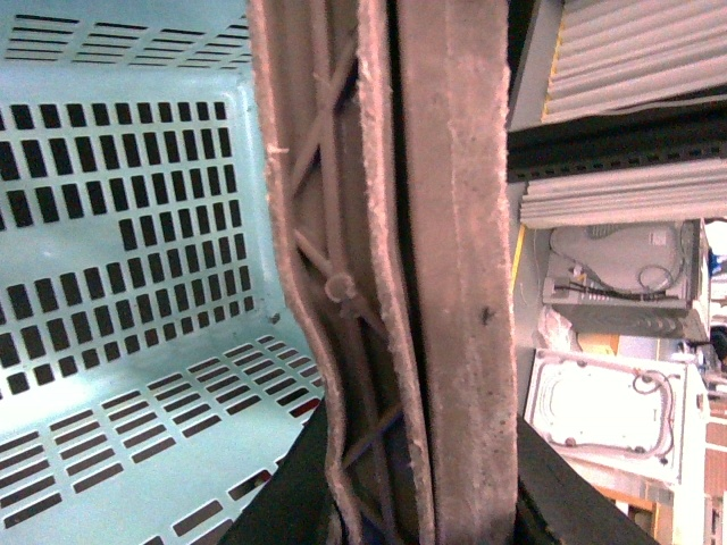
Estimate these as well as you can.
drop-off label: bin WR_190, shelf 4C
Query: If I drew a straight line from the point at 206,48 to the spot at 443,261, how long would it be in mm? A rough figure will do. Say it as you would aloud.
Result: Two hundred sixty-one millimetres
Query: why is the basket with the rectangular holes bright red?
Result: it's not red, it's pale blue-green
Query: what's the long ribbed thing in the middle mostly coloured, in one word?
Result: brown
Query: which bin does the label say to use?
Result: the label says to use bin WR_190.
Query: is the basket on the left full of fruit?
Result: no, it looks empty
